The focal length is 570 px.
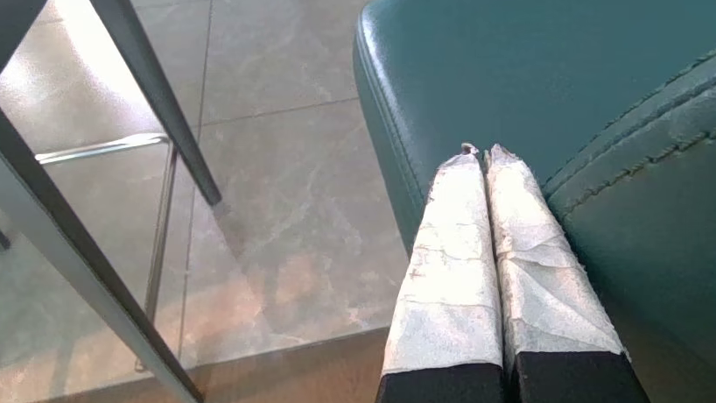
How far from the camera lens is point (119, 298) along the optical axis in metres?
0.70

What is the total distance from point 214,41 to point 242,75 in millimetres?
203

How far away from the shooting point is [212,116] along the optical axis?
1395 mm

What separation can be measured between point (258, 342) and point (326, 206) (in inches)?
12.03

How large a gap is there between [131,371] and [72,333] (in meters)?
0.14

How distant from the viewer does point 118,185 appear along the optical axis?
1.27m

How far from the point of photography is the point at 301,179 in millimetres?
1209

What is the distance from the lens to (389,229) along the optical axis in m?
1.08

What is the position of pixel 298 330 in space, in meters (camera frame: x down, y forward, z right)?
(0.213, 0.964, -0.092)

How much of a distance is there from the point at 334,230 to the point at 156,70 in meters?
0.41

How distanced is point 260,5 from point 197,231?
0.86 m

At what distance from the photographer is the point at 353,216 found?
3.672 feet

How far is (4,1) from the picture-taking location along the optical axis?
0.59 metres

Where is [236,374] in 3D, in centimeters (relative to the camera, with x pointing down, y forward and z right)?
(27.2, 92.8, -18.5)

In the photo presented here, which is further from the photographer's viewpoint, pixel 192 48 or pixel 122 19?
pixel 192 48

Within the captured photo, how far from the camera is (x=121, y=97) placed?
1.52 m

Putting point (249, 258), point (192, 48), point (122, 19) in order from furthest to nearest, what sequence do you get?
1. point (192, 48)
2. point (249, 258)
3. point (122, 19)

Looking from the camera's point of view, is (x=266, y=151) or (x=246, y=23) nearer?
(x=266, y=151)

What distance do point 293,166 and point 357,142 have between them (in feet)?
0.49

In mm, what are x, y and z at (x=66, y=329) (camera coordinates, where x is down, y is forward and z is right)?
(217, 1036, -487)

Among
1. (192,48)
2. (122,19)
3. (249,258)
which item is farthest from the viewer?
(192,48)

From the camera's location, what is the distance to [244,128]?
1354 millimetres

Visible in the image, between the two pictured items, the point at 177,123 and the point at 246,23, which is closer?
the point at 177,123
